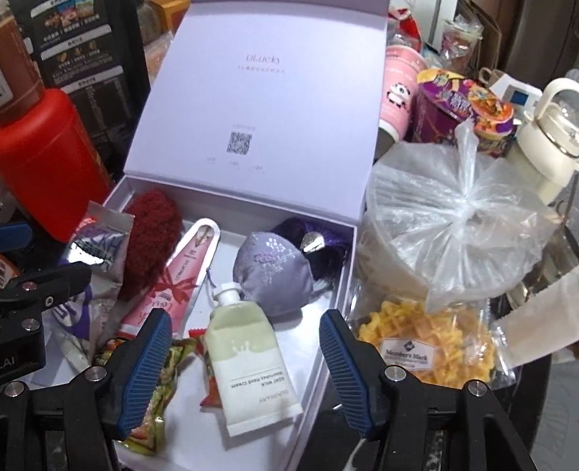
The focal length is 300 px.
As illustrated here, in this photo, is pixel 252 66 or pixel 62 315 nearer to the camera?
pixel 62 315

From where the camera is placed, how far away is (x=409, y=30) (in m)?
0.455

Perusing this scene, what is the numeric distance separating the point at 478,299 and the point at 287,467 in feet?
0.547

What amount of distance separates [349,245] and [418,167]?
0.266ft

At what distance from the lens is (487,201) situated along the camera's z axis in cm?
18.8

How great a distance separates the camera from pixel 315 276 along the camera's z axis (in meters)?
0.225

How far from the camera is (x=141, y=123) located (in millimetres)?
251

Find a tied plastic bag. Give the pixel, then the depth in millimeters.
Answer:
(460, 213), 188 millimeters

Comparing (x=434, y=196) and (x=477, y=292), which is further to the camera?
(x=434, y=196)

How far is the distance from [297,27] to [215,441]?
369mm

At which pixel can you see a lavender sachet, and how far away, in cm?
(276,271), 20.4 cm

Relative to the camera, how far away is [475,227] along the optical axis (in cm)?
18.3

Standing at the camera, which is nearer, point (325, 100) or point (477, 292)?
point (477, 292)

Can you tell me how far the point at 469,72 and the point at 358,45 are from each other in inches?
17.16

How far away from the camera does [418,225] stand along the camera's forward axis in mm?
190

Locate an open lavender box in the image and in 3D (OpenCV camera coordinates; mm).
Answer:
(199, 442), at (-63, 159, 181)

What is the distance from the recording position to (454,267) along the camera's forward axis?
17.6cm

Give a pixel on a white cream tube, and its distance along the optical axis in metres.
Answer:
(251, 368), 0.178 metres

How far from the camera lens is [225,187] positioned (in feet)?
0.784

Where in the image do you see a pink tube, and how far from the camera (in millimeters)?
[179,285], 242 millimeters

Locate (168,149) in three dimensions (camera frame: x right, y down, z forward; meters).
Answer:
(-0.108, -0.078, 0.246)

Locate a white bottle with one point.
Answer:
[552, 141]

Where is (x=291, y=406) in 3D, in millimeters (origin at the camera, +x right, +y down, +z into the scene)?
(5, 114, 176)
